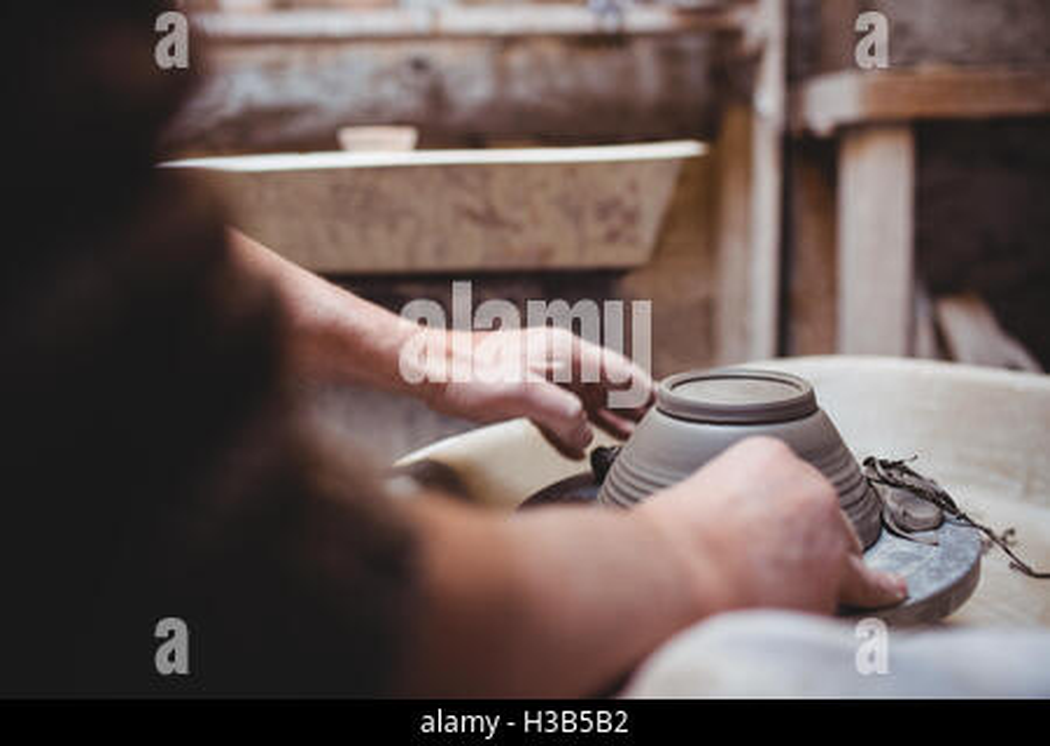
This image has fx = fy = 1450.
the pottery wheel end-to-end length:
28 cm
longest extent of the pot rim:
10 cm
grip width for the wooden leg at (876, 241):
8 cm
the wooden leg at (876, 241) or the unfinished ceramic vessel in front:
The unfinished ceramic vessel
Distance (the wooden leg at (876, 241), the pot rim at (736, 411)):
75 cm
